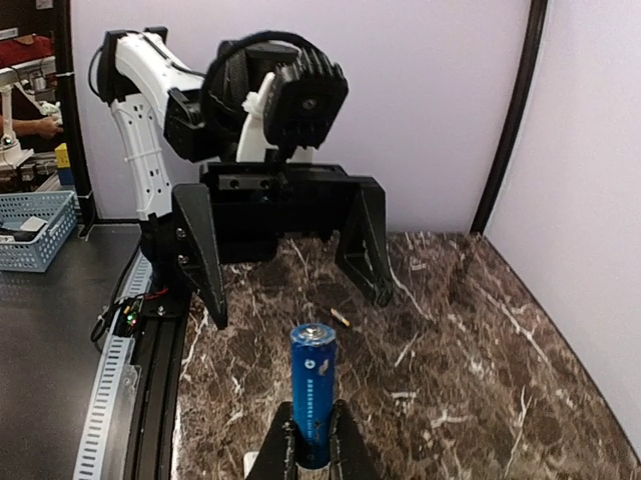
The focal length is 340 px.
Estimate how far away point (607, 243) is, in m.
0.48
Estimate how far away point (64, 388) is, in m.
0.37
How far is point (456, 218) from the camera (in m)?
0.89
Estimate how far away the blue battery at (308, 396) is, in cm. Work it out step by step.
Physical span ≈ 1.0 cm
Edges: (292, 396), (333, 396)
Span in pixels = 333 - 292 = 41 px
Distance = focal length * physical span / span in pixels = 340 * 1.0 / 41 = 8.3 cm
